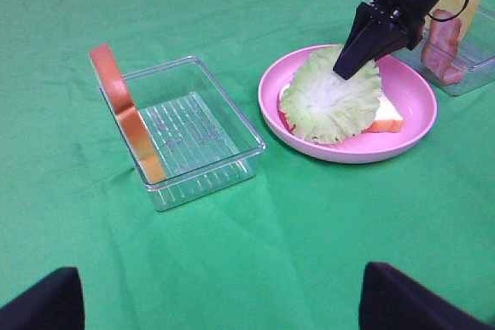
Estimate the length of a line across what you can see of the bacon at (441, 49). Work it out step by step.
Physical size ~ 7.8 cm
Edges: (440, 22), (443, 82)
Size in the image = sqrt((443 - 440)**2 + (82 - 22)**2) = 60 px
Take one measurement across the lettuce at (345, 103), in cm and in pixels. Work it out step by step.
Physical size ~ 10.4 cm
Edges: (294, 77), (374, 118)
Size in the image = sqrt((374 - 294)**2 + (118 - 77)**2) = 90 px
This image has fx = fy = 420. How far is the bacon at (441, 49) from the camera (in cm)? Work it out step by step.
Depth = focal length * physical size / size in the image = 420 * 7.8 / 60 = 54.6 cm
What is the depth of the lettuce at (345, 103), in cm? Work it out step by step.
Depth = focal length * physical size / size in the image = 420 * 10.4 / 90 = 48.5 cm
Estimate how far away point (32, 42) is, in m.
0.670
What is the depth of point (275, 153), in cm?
49.7
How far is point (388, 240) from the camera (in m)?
0.416
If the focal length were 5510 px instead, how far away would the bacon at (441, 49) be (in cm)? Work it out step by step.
Depth = focal length * physical size / size in the image = 5510 * 7.8 / 60 = 716.3 cm
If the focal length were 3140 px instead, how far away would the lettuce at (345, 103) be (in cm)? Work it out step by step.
Depth = focal length * physical size / size in the image = 3140 * 10.4 / 90 = 362.8 cm
